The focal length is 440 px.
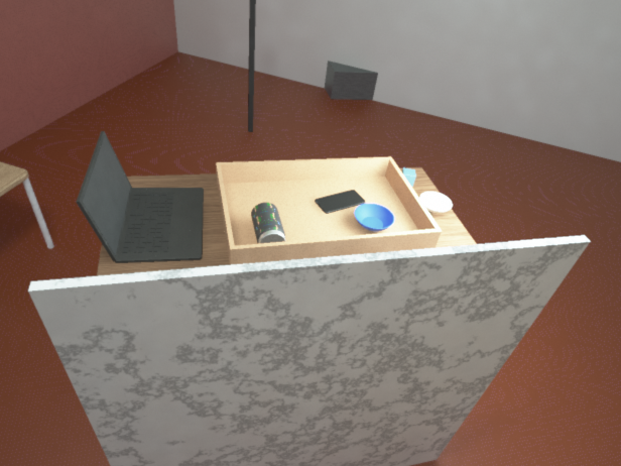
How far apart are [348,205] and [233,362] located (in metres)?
0.656

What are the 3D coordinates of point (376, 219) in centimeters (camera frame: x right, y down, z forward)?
(20.8, -4.3, 139.1)

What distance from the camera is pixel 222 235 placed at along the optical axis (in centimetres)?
126.9

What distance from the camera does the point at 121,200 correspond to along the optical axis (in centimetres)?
126.2

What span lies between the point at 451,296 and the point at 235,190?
766 mm

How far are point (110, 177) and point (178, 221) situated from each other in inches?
8.27

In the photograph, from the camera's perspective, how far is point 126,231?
122.4 centimetres

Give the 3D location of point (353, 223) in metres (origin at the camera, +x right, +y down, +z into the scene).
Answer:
(0.133, -0.030, 1.369)

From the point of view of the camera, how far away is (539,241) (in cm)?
94.6

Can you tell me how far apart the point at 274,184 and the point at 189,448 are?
81.8 cm

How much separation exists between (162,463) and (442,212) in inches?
43.35

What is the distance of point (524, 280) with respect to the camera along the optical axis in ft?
3.320

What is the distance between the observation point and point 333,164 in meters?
1.506

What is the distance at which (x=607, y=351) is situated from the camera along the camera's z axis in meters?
2.220

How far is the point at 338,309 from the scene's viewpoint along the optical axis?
92.2 cm

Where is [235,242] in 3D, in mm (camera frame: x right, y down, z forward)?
(-209, 27, 1249)

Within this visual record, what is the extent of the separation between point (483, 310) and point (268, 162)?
78.9 cm

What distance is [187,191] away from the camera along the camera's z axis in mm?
1387
